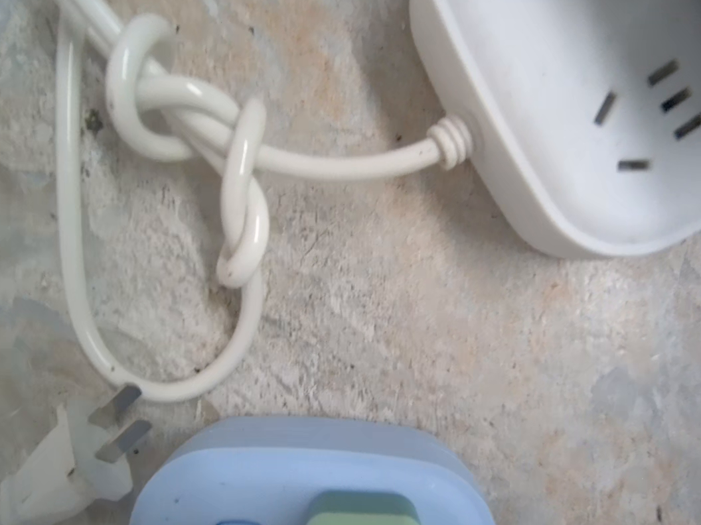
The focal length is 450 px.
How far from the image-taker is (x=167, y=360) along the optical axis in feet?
0.447

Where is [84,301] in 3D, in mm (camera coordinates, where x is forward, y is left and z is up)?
(133, 79, -12)

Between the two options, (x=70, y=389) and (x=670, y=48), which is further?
(x=70, y=389)

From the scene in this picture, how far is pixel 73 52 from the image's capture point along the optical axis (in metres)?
0.132

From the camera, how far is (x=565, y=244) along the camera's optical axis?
110mm

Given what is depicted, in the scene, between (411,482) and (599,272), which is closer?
(411,482)

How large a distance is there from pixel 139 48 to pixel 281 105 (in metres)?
0.041

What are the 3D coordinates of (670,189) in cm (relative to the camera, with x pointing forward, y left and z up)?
(10.4, -7.3, 1.5)

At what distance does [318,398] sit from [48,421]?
86mm

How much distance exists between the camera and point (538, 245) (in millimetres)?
124

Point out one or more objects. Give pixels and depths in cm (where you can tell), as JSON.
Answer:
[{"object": "floor", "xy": [34, 421], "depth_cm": 13.7}, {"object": "pale blue socket cube", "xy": [184, 517]}]

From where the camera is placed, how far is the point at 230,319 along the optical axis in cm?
13.6

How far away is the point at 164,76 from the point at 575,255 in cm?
10.7

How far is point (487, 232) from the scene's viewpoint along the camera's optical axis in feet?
0.442

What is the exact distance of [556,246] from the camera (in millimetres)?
116

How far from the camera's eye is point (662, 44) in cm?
10.5

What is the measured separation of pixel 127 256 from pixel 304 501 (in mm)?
88
